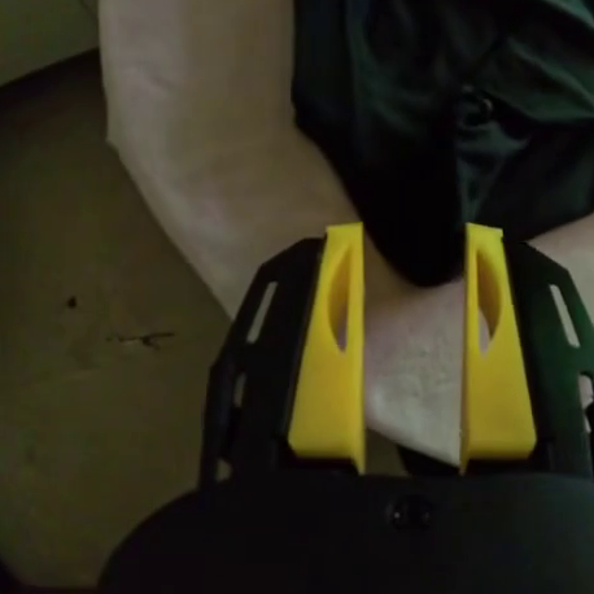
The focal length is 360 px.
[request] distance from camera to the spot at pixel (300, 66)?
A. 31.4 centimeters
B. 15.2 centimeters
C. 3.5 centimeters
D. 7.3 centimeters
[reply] B
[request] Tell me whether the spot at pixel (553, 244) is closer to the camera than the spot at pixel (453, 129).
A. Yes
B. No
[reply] B
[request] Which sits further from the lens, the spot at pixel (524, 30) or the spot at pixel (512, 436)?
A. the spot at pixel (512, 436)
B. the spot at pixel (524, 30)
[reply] B
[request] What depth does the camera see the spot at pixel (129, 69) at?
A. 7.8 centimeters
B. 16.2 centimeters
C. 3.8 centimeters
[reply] B
